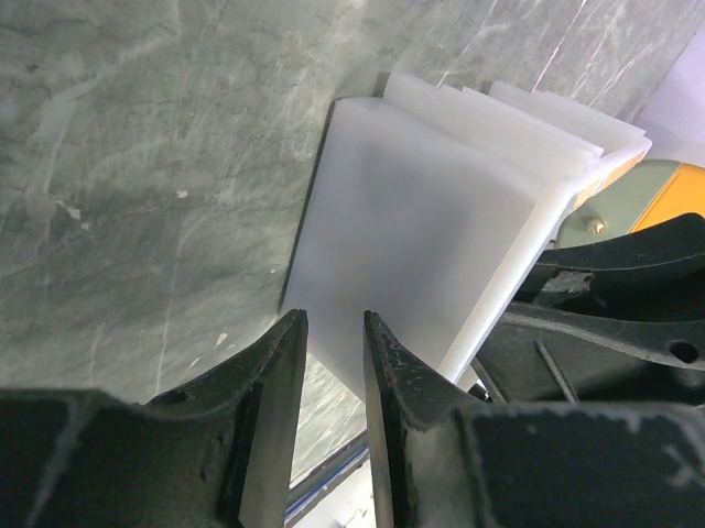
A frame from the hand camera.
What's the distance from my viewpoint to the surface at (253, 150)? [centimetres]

About 12.6 cm from the camera.

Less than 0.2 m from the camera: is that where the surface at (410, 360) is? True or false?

true

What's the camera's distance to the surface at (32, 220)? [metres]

That's 0.090 m.

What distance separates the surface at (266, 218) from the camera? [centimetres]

It's 14.8 cm away.

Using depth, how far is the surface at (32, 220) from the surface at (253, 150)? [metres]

It comes to 0.058 m.

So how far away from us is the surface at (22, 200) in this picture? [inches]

Close to 3.4 in.

